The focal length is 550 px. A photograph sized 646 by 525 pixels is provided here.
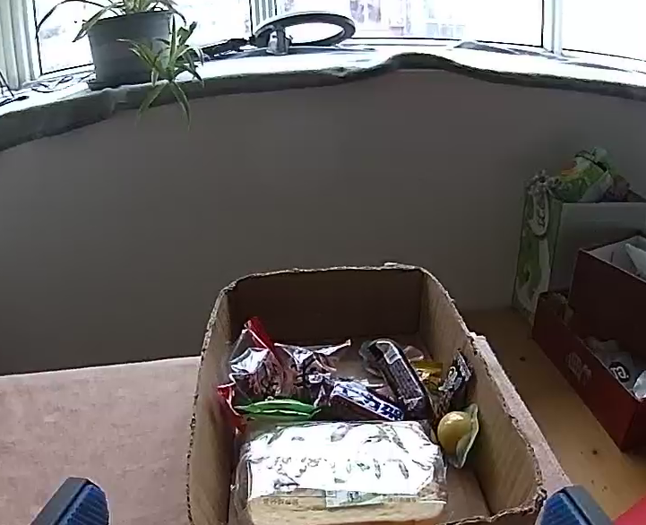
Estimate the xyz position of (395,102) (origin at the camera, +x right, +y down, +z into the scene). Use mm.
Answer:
(110, -247, 823)

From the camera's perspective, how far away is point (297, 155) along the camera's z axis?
32.76 inches

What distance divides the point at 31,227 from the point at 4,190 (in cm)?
7.6

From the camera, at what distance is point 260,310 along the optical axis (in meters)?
0.45

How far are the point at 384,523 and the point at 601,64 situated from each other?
1562mm

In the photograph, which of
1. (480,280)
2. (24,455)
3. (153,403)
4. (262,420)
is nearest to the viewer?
(262,420)

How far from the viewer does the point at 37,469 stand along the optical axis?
1.099 feet

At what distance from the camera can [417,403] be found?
0.34 m

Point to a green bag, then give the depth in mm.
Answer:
[564, 225], 823 mm

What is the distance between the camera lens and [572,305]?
804mm

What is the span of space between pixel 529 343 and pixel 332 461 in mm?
697

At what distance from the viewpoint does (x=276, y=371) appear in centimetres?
37.5

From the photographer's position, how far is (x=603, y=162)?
0.82 metres

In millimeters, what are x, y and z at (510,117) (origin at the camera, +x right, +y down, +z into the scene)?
(305, -244, 856)

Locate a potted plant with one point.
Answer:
(130,37)

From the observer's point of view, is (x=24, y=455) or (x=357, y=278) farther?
(x=357, y=278)

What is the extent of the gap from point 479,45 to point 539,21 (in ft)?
0.89

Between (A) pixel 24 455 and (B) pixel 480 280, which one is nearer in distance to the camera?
(A) pixel 24 455

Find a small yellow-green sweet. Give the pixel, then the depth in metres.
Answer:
(455,427), 0.320 metres

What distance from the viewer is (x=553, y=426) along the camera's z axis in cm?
70.0
